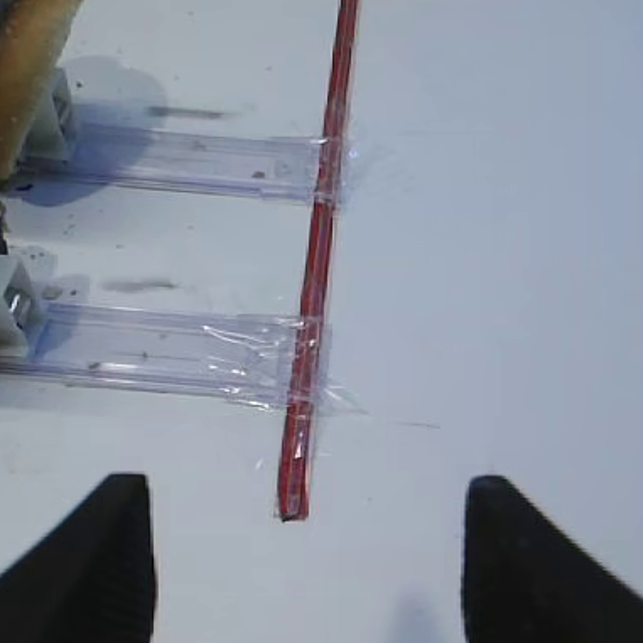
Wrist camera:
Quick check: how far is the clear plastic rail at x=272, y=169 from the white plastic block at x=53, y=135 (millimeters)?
102
